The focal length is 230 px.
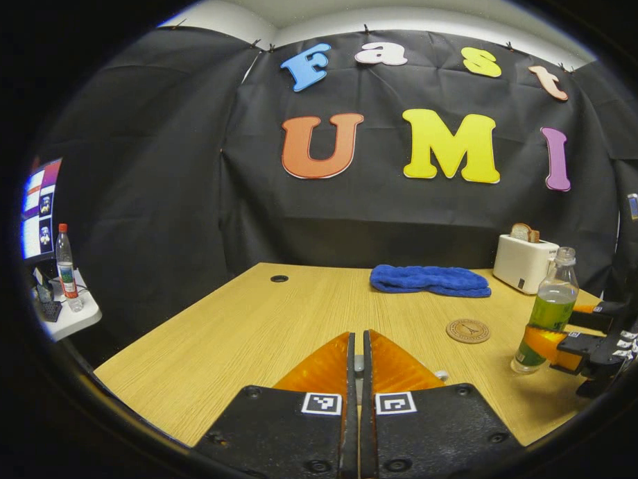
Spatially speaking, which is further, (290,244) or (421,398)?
(290,244)

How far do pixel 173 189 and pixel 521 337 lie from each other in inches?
41.42

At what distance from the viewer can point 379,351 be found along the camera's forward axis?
11.0 cm

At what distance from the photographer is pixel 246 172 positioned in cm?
78.0

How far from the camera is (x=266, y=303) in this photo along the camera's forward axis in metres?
0.480

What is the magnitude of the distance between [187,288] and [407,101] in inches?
43.93

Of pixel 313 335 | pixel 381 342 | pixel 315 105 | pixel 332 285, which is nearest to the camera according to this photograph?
pixel 381 342

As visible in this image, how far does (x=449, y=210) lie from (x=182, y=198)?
0.907 meters

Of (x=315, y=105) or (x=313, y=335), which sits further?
(x=315, y=105)

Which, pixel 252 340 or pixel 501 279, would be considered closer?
pixel 252 340

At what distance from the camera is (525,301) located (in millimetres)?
344

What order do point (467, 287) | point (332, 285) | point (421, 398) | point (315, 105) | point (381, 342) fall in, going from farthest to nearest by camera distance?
point (315, 105) → point (332, 285) → point (467, 287) → point (381, 342) → point (421, 398)

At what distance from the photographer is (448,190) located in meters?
0.592

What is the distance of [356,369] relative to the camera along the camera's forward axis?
9.4cm

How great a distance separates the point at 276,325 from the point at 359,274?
356 mm

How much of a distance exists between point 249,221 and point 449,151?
2.503 ft

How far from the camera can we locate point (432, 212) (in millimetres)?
613

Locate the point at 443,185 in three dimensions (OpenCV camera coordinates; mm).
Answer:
(383, -196, 596)

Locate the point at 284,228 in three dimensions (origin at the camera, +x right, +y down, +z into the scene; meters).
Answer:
(-0.122, -0.046, 0.775)

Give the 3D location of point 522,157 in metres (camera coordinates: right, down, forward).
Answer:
(0.667, -0.329, 0.459)

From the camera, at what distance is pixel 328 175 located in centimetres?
71.8

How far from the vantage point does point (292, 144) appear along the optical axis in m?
0.753

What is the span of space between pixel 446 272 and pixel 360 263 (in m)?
0.284
